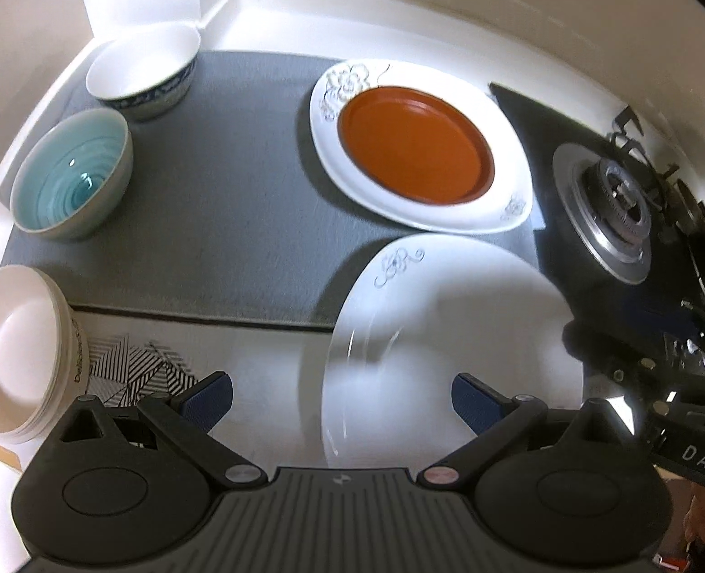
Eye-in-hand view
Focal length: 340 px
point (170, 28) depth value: 22.4 cm.
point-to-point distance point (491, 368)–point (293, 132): 25.3 cm.
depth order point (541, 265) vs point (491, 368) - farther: Point (541, 265).
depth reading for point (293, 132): 27.4 cm.
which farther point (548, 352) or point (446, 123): Point (446, 123).
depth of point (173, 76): 21.3 cm.
